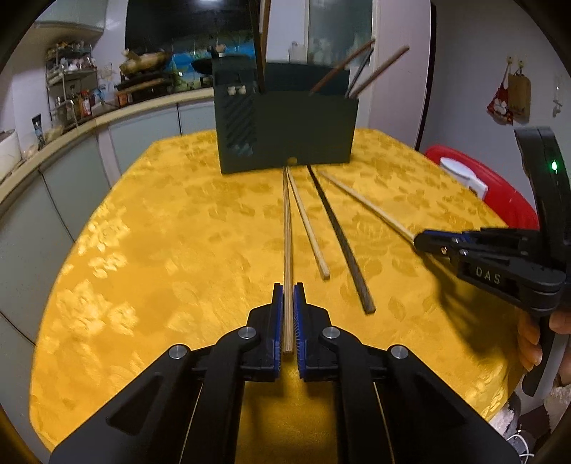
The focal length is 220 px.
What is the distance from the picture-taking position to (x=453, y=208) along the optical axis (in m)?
0.259

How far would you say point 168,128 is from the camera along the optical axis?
31.25 inches

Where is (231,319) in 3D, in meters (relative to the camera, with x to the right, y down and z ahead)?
(-0.035, 0.055, 0.137)

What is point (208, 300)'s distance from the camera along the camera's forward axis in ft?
0.480

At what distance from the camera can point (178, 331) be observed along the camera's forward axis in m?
0.125

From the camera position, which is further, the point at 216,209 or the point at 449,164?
the point at 449,164

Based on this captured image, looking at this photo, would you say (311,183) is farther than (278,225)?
Yes

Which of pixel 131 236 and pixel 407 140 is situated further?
pixel 407 140

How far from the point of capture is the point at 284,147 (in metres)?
0.295

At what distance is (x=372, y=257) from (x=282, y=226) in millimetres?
89

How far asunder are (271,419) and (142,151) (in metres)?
1.102

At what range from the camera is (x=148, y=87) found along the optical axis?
29.71 inches

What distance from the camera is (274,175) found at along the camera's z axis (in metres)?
0.297

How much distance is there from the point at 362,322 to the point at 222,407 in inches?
4.56

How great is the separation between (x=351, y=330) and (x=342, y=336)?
0.064 metres

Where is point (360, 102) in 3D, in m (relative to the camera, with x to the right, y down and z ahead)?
(0.316, -0.559, 0.755)

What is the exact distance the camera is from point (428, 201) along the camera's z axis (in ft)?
0.875

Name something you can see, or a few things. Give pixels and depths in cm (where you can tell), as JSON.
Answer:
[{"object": "dark green utensil holder", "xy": [286, 132], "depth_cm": 27.9}, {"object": "pale chopstick", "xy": [309, 225], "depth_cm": 20.9}, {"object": "light wooden chopstick", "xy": [287, 232], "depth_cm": 19.8}, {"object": "kitchen counter", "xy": [54, 143]}, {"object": "white container", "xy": [475, 182]}, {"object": "yellow flowered cloth", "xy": [161, 232], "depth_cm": 20.1}]
